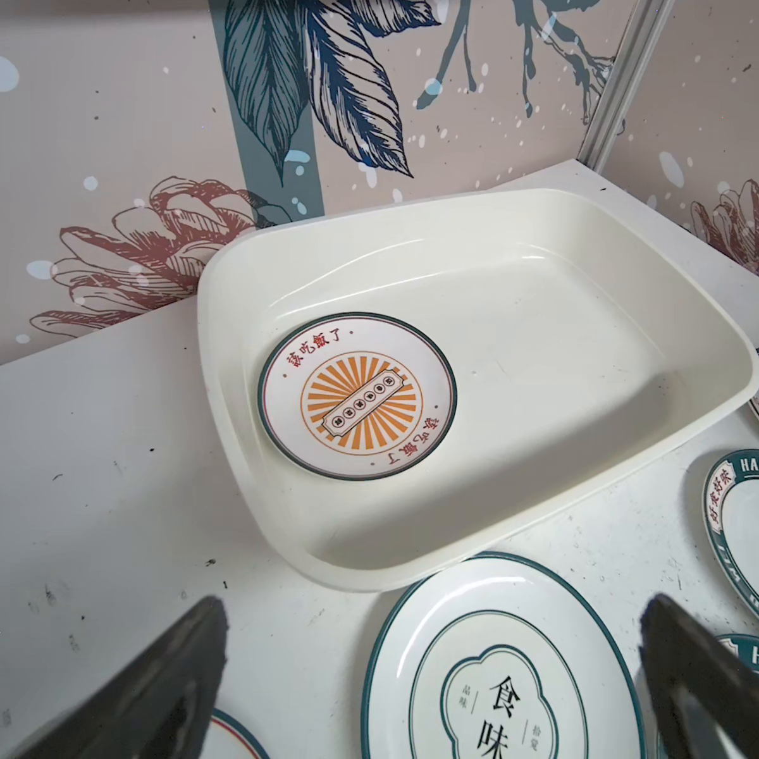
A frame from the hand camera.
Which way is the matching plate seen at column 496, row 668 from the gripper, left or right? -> right
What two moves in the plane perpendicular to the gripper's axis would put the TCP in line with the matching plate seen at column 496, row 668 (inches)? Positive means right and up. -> [1.8, -8.4]
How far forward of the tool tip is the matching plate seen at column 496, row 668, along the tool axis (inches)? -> 4.5
